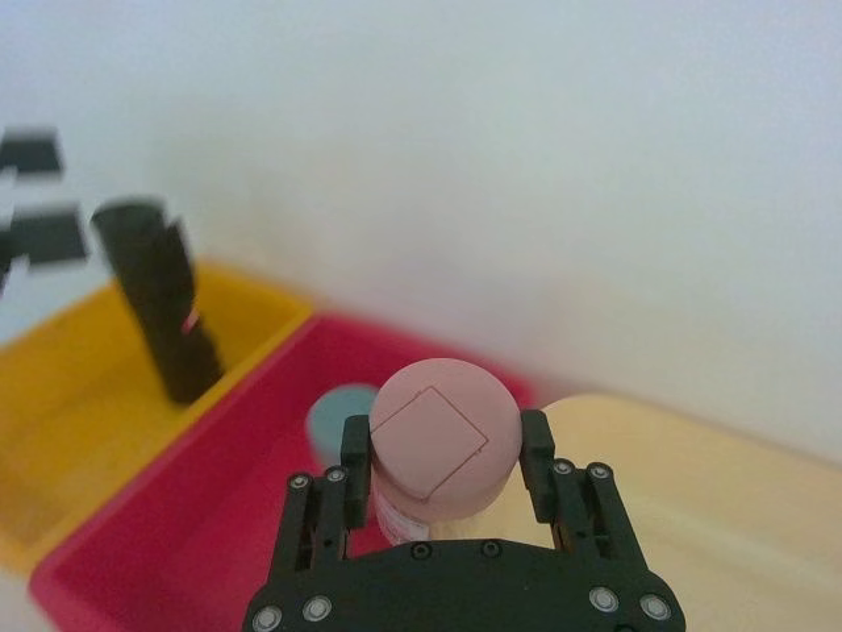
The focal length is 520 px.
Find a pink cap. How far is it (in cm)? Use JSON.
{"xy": [437, 441], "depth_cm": 16.4}
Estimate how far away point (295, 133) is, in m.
0.385
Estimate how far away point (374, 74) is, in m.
0.322
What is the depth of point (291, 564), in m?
0.119
